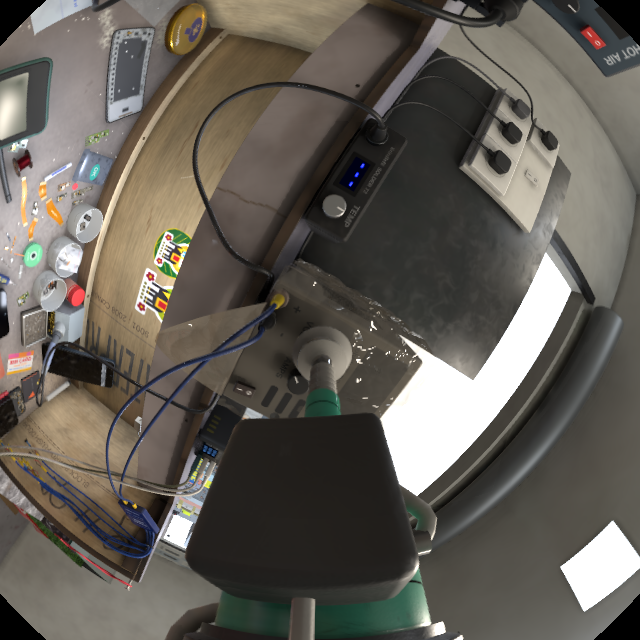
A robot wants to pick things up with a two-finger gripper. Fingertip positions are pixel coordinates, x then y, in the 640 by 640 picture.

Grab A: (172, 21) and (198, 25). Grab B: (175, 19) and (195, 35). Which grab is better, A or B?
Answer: B

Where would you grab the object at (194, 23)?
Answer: [[173, 22], [187, 44]]

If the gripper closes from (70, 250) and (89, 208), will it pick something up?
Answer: No

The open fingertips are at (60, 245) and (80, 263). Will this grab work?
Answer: No

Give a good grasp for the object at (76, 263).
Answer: [[57, 271], [66, 236]]

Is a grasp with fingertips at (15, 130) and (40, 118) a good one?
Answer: No

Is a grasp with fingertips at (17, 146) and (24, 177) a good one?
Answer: Yes

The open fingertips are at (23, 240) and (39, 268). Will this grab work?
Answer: Yes

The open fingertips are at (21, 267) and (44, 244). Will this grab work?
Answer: Yes

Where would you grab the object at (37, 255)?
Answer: [[26, 236], [39, 270]]

